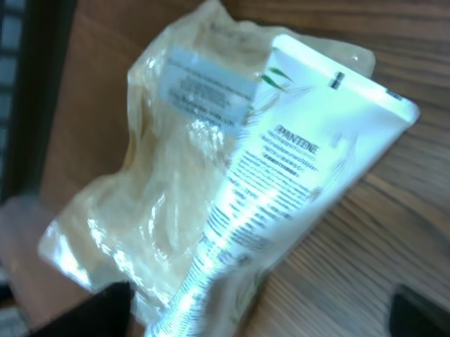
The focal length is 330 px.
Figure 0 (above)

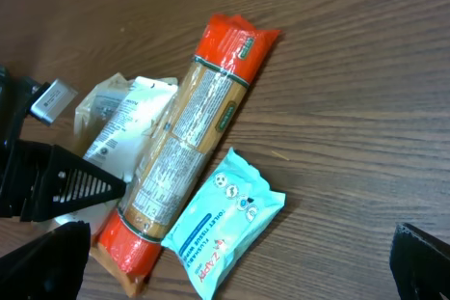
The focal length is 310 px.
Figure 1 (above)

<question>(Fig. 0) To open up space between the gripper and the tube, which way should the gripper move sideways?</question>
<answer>Left.</answer>
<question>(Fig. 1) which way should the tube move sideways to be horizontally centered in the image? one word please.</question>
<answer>Right.</answer>
